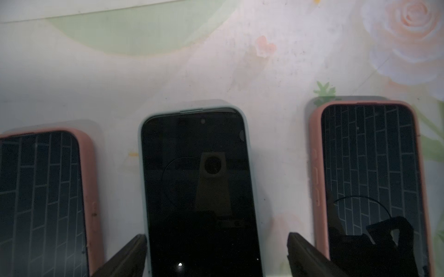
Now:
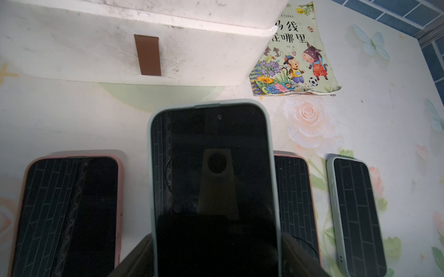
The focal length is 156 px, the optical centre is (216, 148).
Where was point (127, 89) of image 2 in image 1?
[87, 23]
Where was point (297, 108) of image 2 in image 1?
[391, 10]
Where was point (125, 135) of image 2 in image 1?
[93, 96]
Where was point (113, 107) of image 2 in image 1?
[70, 55]
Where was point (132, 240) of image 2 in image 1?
[119, 248]
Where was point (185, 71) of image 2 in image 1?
out of view
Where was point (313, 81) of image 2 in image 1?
out of view
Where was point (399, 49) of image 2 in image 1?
out of view
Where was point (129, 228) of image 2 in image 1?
[113, 231]
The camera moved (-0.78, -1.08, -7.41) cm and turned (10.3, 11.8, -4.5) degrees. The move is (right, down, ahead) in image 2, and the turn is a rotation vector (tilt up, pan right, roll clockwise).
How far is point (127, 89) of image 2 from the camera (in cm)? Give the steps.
Same point in image 1: (87, 23)
Lens distortion: small, but non-square pixels can throw off triangulation
Depth ≈ 18.4 cm
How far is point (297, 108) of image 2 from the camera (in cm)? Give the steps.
Same point in image 1: (391, 10)
Lens distortion: small, but non-square pixels can throw off triangulation
Depth ≈ 25.0 cm
